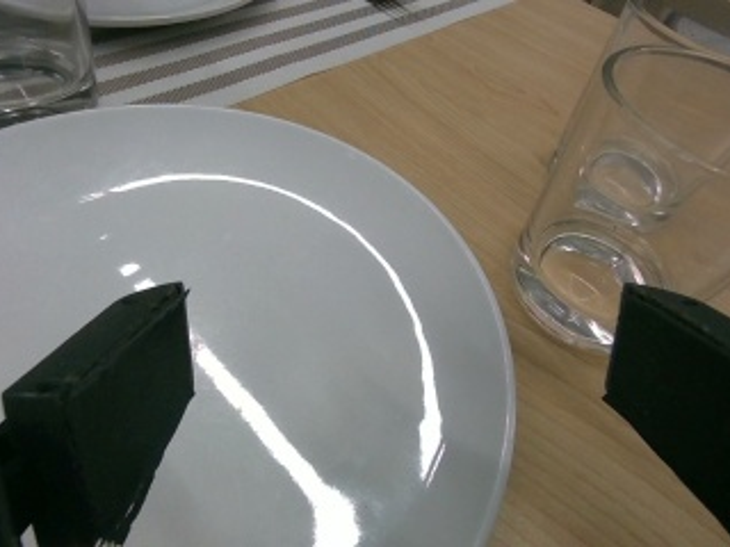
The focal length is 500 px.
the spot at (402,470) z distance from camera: 14 cm
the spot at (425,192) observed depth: 23 cm
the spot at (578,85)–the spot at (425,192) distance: 17 cm
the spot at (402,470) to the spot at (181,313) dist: 8 cm
